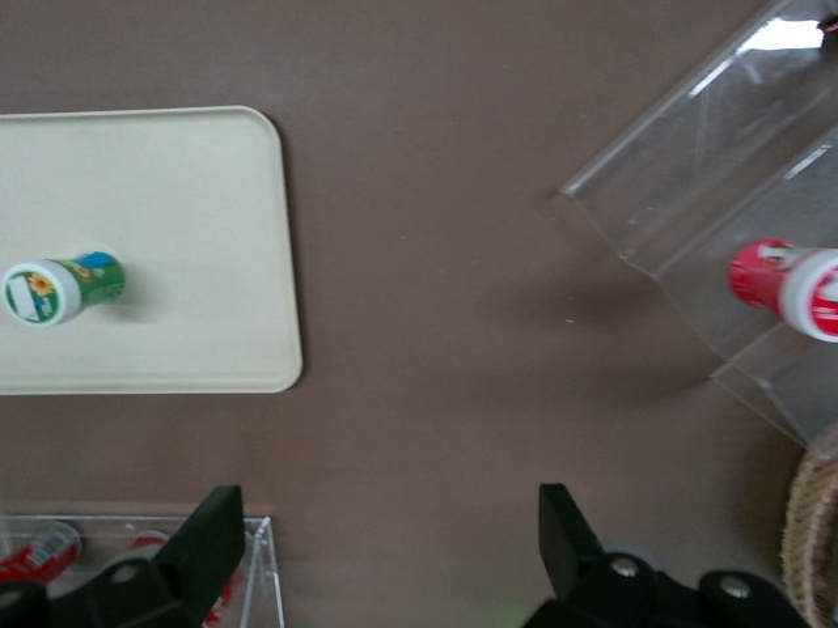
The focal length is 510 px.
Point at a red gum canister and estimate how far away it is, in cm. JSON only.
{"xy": [50, 552], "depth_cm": 52.3}
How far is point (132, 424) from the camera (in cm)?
53.0
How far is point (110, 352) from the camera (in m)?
0.508
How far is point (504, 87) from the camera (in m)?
0.429
